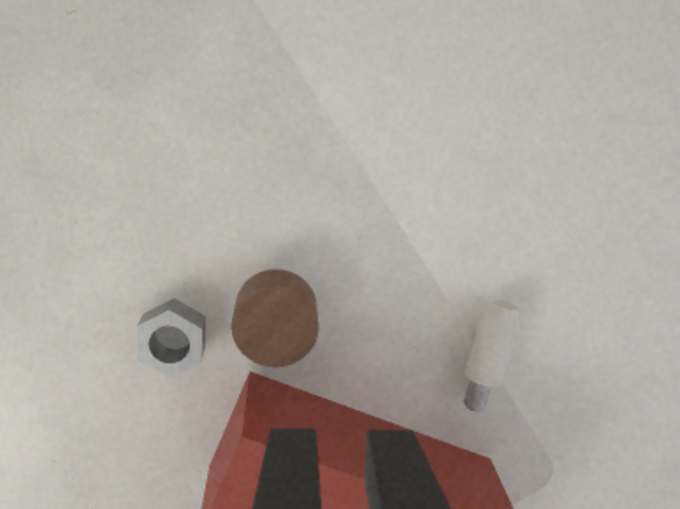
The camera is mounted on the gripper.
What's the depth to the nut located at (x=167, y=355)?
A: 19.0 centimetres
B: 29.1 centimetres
B
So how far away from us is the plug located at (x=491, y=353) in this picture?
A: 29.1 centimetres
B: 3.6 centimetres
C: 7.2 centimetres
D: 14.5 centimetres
A
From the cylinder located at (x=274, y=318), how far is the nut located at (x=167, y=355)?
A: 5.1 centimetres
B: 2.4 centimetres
A
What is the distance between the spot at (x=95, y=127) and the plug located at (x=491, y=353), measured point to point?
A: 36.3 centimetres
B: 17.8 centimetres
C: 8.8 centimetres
B
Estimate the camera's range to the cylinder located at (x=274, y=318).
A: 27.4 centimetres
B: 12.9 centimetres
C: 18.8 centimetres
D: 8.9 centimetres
A
